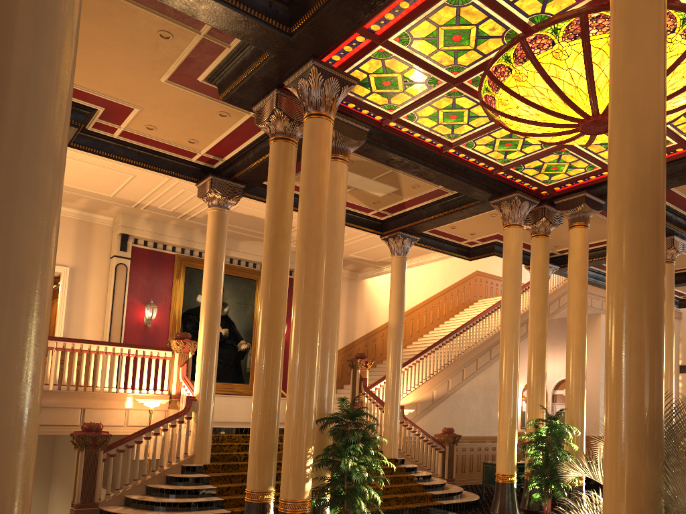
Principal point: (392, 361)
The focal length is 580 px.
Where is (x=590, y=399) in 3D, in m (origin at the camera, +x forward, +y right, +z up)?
(20.89, 7.25, -1.41)

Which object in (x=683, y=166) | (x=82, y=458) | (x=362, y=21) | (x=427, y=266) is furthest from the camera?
(x=427, y=266)

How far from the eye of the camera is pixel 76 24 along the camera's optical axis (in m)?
1.60

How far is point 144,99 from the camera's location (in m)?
8.22

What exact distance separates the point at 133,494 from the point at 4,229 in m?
8.74

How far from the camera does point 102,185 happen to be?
11.9 m

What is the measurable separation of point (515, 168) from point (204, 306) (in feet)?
19.2

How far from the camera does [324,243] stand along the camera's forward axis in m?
6.80

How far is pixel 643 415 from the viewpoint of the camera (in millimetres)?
3486

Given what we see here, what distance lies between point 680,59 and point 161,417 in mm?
9603

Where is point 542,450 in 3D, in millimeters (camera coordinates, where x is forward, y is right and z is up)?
(9478, 2517, -1456)

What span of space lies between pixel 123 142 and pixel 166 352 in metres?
3.68

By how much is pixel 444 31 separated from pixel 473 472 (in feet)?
39.3

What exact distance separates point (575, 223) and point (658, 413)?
25.1 feet

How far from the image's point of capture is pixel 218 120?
28.8 feet

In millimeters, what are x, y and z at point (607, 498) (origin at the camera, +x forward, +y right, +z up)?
(3580, 1354, -846)

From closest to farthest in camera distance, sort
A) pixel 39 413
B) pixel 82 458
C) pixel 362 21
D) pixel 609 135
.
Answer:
pixel 39 413, pixel 609 135, pixel 362 21, pixel 82 458

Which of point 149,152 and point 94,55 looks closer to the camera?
point 94,55

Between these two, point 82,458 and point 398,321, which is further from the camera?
point 398,321

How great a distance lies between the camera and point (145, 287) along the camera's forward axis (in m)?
14.1

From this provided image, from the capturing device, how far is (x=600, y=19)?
6.02m

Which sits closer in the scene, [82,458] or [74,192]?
[82,458]

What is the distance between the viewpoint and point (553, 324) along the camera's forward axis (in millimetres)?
22404
